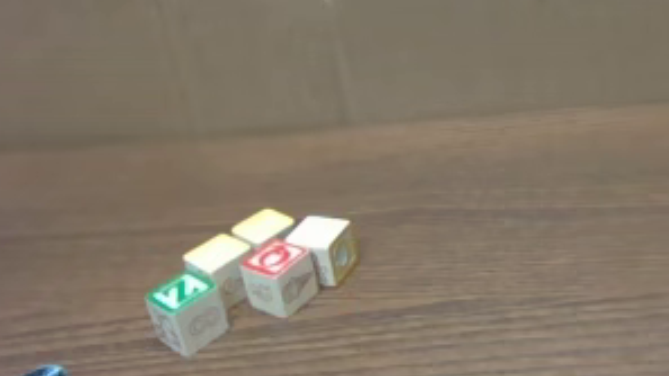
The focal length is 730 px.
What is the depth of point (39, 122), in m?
0.698
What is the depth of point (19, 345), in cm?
42.5
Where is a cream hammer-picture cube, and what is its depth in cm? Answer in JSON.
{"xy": [185, 302], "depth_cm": 39.2}
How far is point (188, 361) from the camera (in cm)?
39.3
